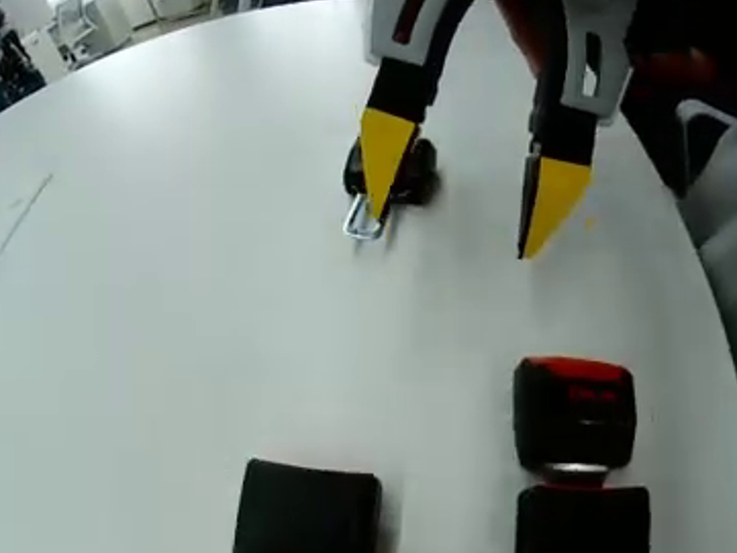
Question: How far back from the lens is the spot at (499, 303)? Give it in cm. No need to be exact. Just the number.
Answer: 21

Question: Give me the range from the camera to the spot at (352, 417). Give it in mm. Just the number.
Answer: 181

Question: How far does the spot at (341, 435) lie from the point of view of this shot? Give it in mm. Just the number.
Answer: 176

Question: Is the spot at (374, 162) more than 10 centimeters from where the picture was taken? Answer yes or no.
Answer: yes

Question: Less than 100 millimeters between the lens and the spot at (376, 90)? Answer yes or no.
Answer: no

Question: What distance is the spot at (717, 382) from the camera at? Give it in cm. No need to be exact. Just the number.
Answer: 17

